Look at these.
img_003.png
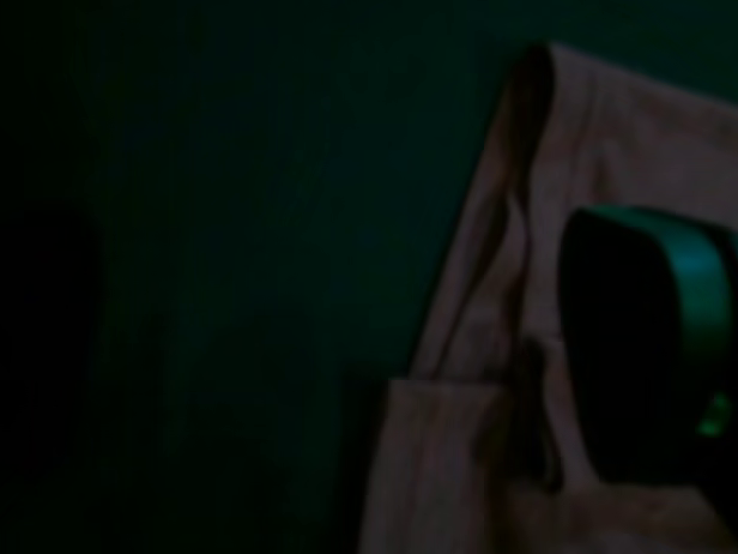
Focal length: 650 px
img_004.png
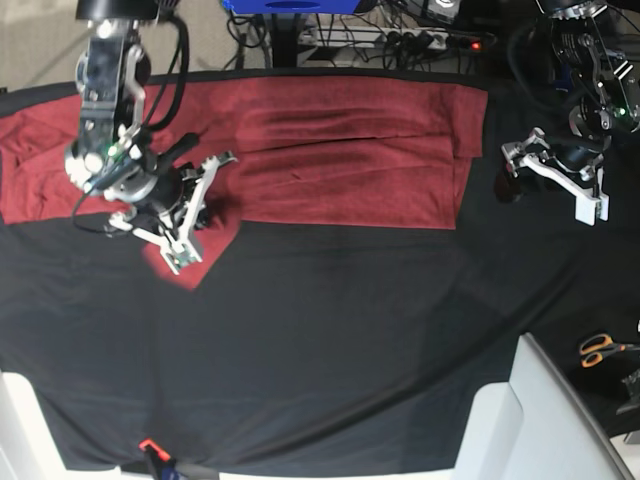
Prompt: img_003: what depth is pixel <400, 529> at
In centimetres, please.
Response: 19.6

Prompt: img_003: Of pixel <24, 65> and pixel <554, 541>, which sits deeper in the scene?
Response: pixel <554, 541>

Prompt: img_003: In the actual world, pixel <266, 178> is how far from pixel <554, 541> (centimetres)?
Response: 14.5

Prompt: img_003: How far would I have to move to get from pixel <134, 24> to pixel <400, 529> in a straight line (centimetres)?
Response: 16.5

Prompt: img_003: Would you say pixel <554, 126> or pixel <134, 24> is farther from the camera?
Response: pixel <554, 126>

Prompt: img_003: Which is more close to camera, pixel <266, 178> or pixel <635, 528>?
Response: pixel <266, 178>

